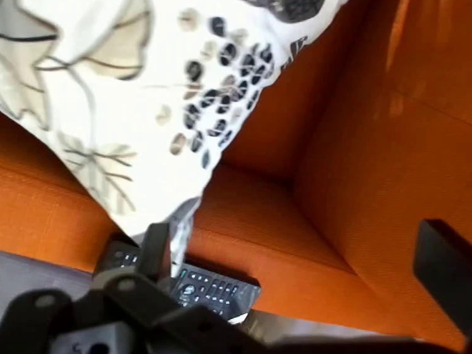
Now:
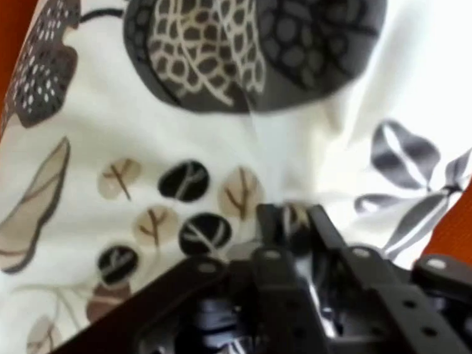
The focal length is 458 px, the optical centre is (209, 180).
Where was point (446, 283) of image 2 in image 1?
on the gripper
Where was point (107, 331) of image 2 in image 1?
on the gripper
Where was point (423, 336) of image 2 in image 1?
on the gripper
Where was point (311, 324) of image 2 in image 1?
on the gripper
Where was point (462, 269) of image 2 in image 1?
on the gripper
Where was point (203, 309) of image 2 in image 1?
on the gripper
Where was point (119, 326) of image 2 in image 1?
on the gripper
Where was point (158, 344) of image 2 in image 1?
on the gripper
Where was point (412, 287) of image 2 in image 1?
on the gripper
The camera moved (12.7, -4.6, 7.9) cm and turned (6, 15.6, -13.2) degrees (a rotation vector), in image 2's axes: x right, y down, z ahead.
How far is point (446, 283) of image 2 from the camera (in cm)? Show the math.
Same point in image 1: it moves with the camera, so can't triangulate
Depth ~ 11.4 cm
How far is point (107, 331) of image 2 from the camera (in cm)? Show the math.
Same point in image 1: it moves with the camera, so can't triangulate
Depth ~ 9.6 cm
